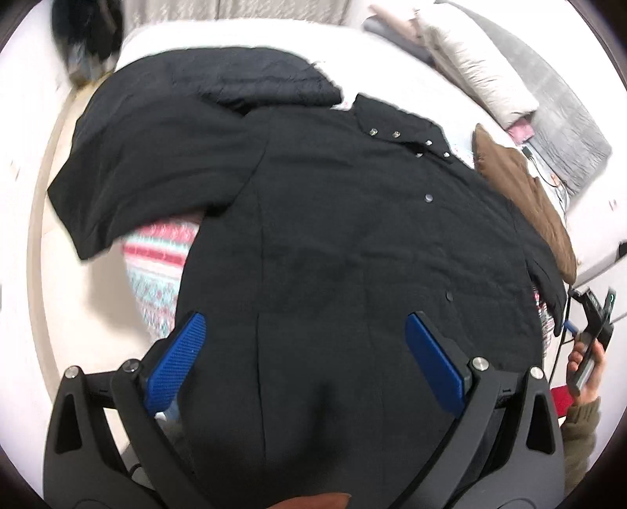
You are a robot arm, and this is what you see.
In this image, the depth of the black coat located at column 333, row 219 is roughly 28.9 cm.
Measured from the camera, pixel column 368, row 213 is 30.1 cm away.
Pixel column 475, row 252 appears at a camera distance of 32.6 cm.
Seen from the camera, pixel column 444, row 290 lies at a depth of 29.4 cm.
Pixel column 298, row 140 appears at a camera distance of 32.5 cm.
The distance from the camera to pixel column 405, row 187 comes out to 33.4 cm.
